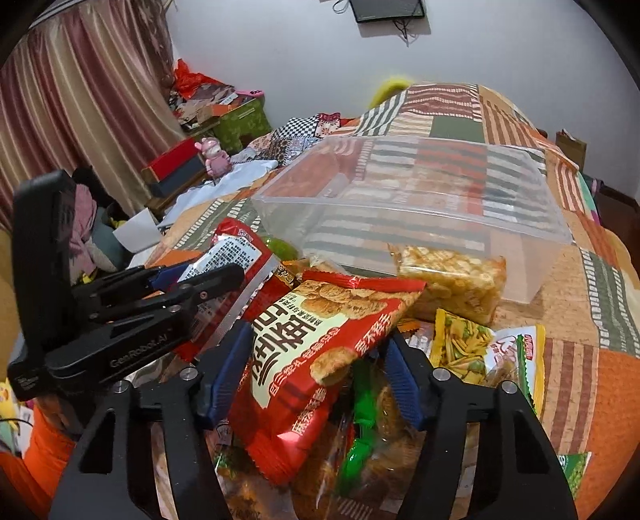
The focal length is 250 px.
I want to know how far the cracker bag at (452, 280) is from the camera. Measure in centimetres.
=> 13.5
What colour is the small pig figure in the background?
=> The small pig figure is pink.
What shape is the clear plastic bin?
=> The clear plastic bin is rectangular.
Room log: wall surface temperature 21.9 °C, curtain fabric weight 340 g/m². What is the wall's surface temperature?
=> 21.9 °C
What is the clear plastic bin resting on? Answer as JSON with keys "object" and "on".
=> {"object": "clear plastic bin", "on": "patterned bedspread"}
